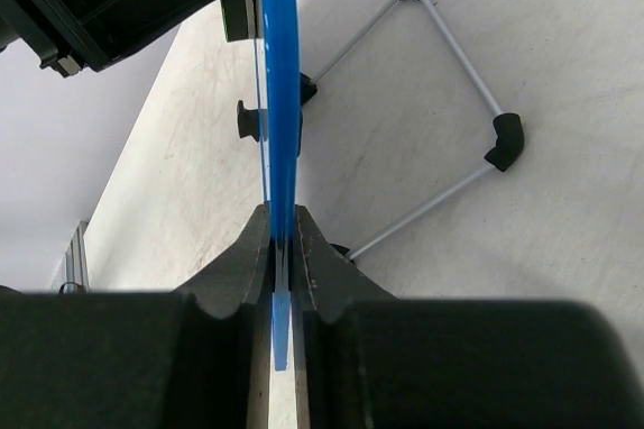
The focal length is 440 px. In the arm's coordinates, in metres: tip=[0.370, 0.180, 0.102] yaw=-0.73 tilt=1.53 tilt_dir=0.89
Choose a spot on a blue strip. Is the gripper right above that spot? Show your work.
Blue strip: pixel (276, 58)
Where the gripper would land: (441, 279)
Error right in the image ≈ 0.061 m (measured parallel to the ground, though from here the point appears left of the landing spot)
Error up in the image ≈ -0.011 m (measured parallel to the ground, though from here the point appears above the landing spot)
Image right, in the arm's axes = (cos(yaw), sin(yaw)) = (cos(-0.73), sin(-0.73)) = (0.745, -0.667)
Image up, in the arm's axes = (-sin(yaw), cos(yaw)) = (0.667, 0.745)
Move = error right × image right + error up × image up = 0.061 × (0.745, -0.667) + (-0.011) × (0.667, 0.745) = (0.038, -0.049) m
New position = tip + move = (0.370, 0.180) + (0.038, -0.049) = (0.408, 0.131) m
Length of the move = √(0.038² + (-0.049)²) = 0.062 m
Lined up (within 0.02 m)? 0.062 ≥ 0.02, so no
